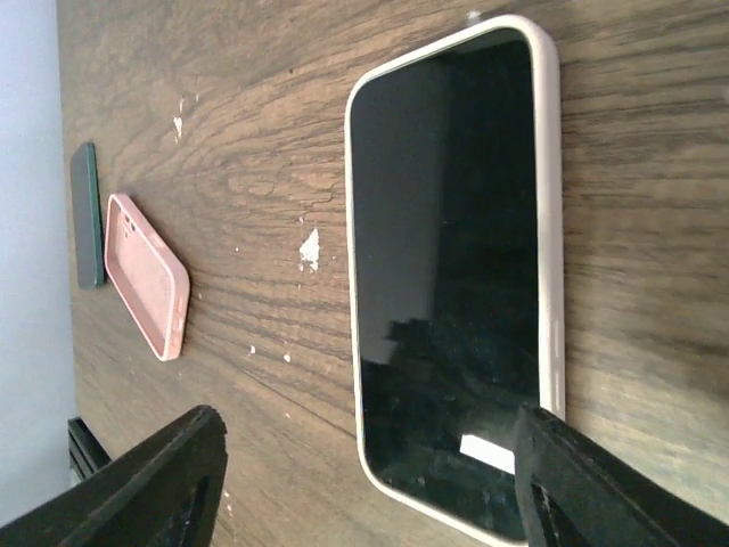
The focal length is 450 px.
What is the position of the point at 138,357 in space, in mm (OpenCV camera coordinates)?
(-199, 75, 392)

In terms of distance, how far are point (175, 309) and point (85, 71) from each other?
0.32 metres

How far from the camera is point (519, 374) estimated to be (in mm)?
122

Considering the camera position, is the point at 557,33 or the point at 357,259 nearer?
the point at 557,33

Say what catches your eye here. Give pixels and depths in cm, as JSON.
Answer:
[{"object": "pink case", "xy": [149, 291], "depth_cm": 35.0}]

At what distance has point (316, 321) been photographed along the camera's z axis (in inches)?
8.05

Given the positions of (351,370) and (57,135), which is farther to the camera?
(57,135)

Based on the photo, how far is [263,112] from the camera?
22.4cm

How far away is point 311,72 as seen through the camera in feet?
0.64

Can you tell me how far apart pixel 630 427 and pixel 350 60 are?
15.9cm

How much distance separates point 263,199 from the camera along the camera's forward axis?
229mm

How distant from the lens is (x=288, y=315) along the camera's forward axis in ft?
0.72

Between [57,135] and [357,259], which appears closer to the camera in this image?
[357,259]

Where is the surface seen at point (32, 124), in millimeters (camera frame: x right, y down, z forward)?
(-427, -192, 569)

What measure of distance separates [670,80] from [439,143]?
0.06 meters

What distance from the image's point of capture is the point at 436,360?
0.14 m

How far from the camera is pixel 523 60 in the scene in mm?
115

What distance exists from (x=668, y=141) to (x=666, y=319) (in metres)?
0.04
